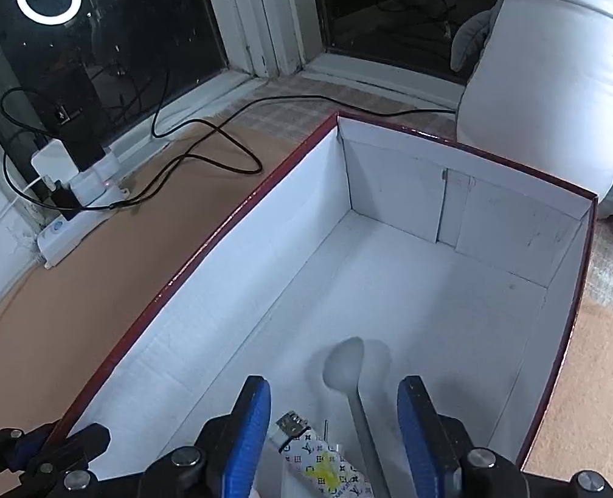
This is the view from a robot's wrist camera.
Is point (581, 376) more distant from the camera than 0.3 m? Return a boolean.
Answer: false
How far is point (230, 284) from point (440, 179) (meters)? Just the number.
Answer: 0.16
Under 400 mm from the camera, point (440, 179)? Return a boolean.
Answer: true
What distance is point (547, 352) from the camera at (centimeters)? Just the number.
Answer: 15
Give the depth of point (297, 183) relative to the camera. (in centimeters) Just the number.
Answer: 26
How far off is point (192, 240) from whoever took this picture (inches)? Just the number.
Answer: 14
